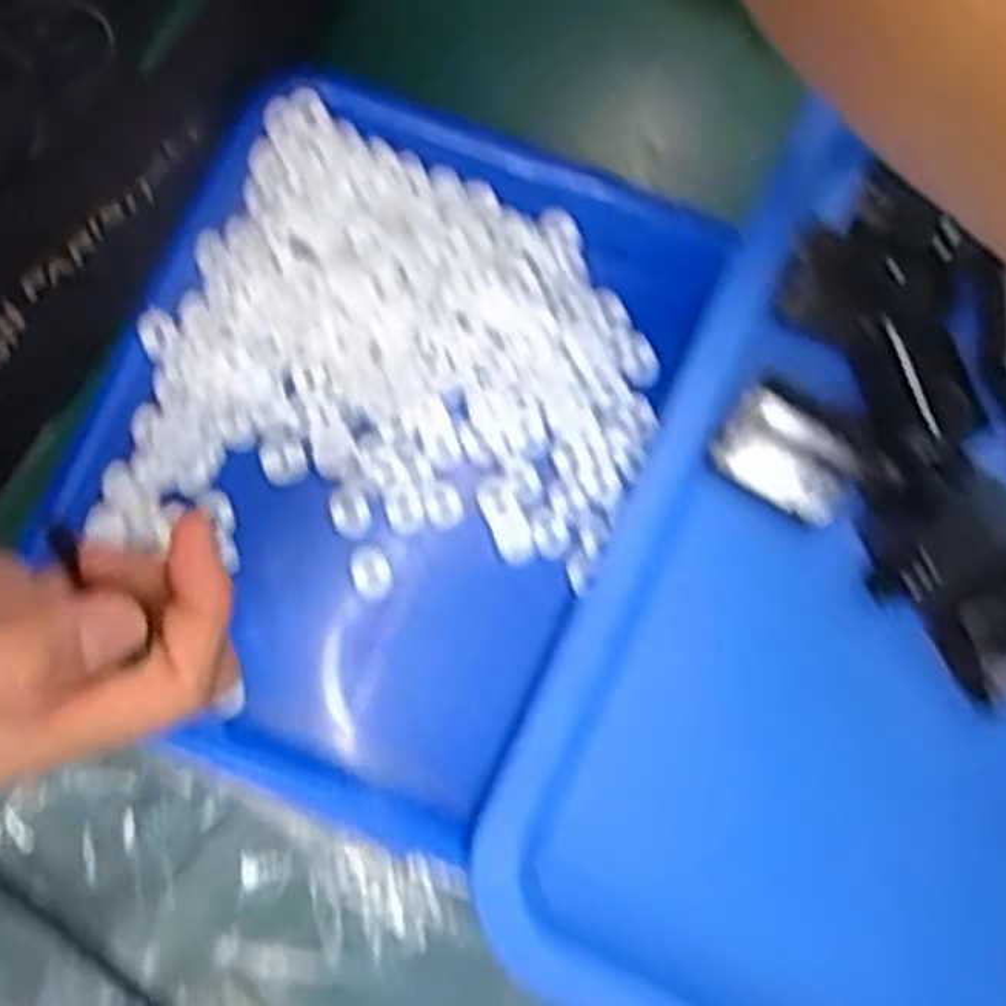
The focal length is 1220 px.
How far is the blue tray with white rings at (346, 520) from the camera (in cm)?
42.9
